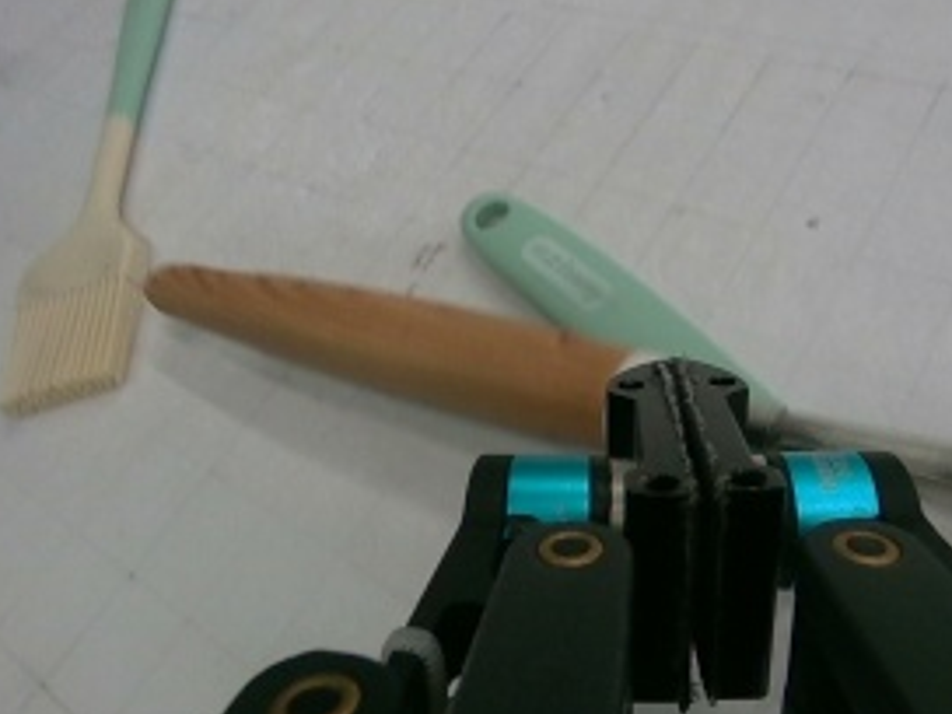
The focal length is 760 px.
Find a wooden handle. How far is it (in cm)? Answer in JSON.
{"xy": [505, 372], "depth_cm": 12.4}
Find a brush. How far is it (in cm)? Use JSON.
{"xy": [78, 309], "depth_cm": 18.0}
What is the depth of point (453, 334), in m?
0.140
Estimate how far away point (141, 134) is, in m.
0.225
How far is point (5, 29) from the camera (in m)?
0.284
